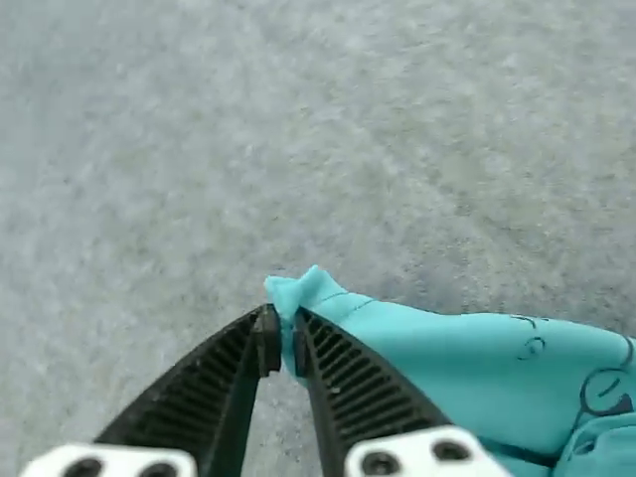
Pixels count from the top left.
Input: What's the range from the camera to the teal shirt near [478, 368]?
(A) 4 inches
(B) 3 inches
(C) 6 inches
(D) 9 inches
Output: (C)
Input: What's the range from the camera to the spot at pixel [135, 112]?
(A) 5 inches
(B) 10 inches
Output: (B)
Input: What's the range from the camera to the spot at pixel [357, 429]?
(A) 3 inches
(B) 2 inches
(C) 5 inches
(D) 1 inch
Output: (A)
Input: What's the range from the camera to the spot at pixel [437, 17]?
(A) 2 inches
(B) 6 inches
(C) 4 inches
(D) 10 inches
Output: (D)
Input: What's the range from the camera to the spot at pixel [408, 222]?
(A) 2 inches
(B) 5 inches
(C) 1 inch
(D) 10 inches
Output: (D)
